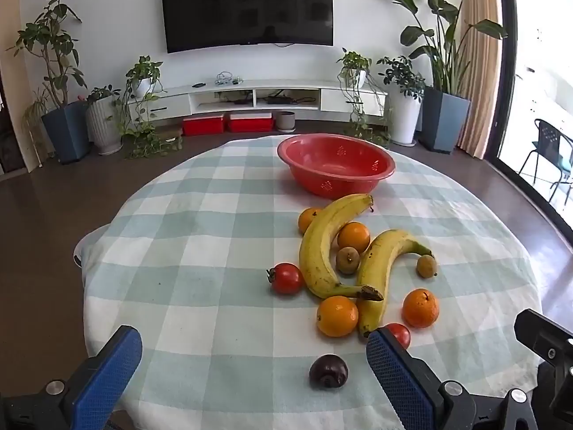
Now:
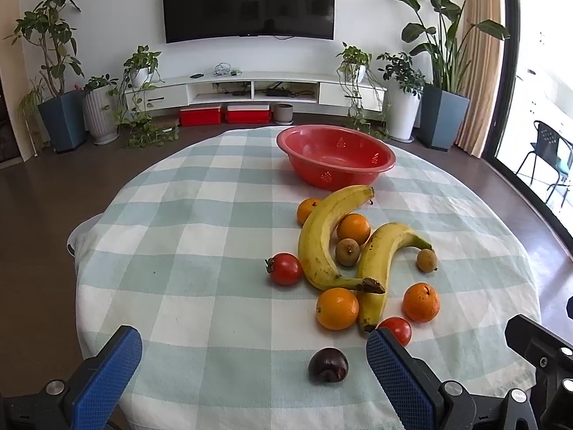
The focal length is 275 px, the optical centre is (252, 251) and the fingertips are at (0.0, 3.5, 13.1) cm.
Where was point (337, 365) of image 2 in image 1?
[337, 371]
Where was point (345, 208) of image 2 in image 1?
[345, 217]
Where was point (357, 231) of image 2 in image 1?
[357, 239]
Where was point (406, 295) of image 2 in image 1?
[406, 301]
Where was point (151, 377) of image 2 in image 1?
[157, 384]
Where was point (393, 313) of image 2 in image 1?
[392, 319]
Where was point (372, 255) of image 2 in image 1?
[371, 263]
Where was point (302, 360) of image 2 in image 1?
[302, 366]
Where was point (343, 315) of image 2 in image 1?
[343, 323]
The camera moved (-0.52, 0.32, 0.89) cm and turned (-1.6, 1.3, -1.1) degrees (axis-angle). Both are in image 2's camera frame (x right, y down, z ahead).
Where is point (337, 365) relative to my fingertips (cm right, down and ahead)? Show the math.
Same point in image 1: (337, 371)
Lens distortion: large, but it has little effect on this depth
With the camera's turn undone = (337, 371) rotated by (1.6, -1.3, 1.1) degrees = (327, 363)
Shift in x = 327 − 337 = -10 px
Pixels from centre = 327 − 252 = 75 px
Depth = (focal length × move right − pixels from centre × move ahead) / shift = (275 × (-0.52) − 75 × 0.89) / (-10) = (-143 − 66.75) / (-10) = -209.75 / (-10) = 21.0 cm
Right of the camera ≈ 7.2 cm
Down from the camera ≈ 9.7 cm
From the fingertips = (right, down, depth) − fingertips = (7.2, 9.7, 21.0) − (0.0, 3.5, 13.1) = (7.2, 6.2, 7.9) cm
If I closed now, would that point be between the fingertips? no
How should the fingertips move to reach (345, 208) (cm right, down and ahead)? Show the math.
Same point in image 1: (345, 217)
Lens distortion: small
With the camera's turn undone = (345, 217) rotated by (1.6, -1.3, 1.1) degrees = (339, 211)
Shift in x = 339 − 345 = -6 px, too small to triangulate
Estimated depth ≈ 32.8 cm
Right of the camera ≈ 11.7 cm
Down from the camera ≈ -5.4 cm
From the fingertips = (right, down, depth) − fingertips = (11.7, -5.4, 32.8) − (0.0, 3.5, 13.1) = (11.7, -8.9, 19.7) cm
If I closed now, would that point be between the fingertips? no
